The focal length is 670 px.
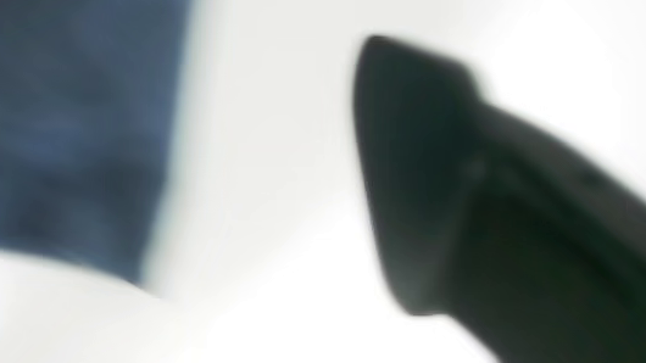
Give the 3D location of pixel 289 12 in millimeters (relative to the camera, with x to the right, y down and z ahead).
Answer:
(-13, -64, 254)

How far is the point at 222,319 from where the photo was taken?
260 millimetres

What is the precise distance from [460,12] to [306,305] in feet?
0.439

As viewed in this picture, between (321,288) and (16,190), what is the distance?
12.5 centimetres

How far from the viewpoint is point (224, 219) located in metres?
0.255

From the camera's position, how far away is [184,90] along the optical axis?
24.0cm

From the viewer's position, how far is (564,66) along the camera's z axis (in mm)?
316

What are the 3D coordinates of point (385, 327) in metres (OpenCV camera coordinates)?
(0.023, 0.058, 0.292)

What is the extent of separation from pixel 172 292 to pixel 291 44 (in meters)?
0.104

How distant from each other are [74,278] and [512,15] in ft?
0.682

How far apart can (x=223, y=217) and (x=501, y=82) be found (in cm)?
13.2

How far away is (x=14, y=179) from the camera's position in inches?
8.55

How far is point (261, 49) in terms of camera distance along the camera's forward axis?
25.1cm

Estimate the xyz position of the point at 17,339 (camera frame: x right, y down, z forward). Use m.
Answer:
(-0.108, 0.057, 0.227)

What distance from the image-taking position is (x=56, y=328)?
9.15 inches

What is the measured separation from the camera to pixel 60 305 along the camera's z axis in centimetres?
23.2

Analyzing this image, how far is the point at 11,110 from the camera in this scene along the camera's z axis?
8.30 inches

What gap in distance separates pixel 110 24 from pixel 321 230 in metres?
0.115
